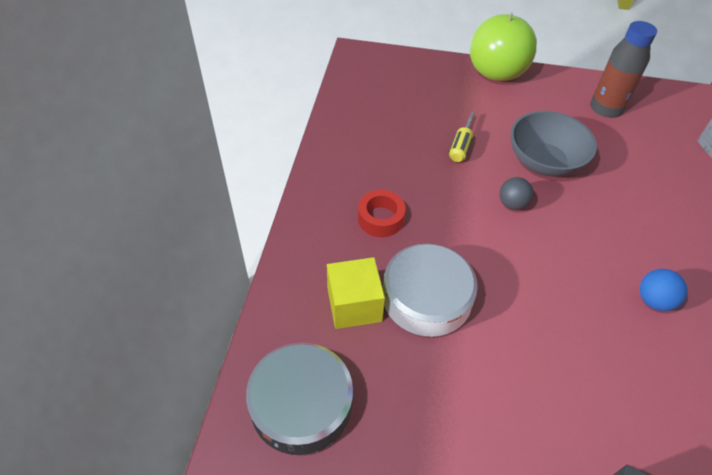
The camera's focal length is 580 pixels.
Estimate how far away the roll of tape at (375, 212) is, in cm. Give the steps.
True size: about 4.7 cm
Edge pixels: (358, 212), (404, 214)
Apparent size = sqrt((404 - 358)^2 + (214 - 212)^2) = 46 px
Depth = focal length * true size / apparent size = 580 * 4.7 / 46 = 59.3 cm
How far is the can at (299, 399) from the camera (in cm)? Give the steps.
True size: about 8.7 cm
Edge pixels: (299, 343), (299, 455)
Apparent size = 455 - 343 = 112 px
Depth = focal length * true size / apparent size = 580 * 8.7 / 112 = 45.1 cm
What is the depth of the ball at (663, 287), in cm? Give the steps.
True size: about 3.9 cm
Edge pixels: (663, 269), (663, 311)
Apparent size = 311 - 269 = 42 px
Depth = focal length * true size / apparent size = 580 * 3.9 / 42 = 53.9 cm
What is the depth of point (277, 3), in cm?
215.4
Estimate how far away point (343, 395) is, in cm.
45.8
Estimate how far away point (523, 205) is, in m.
0.603
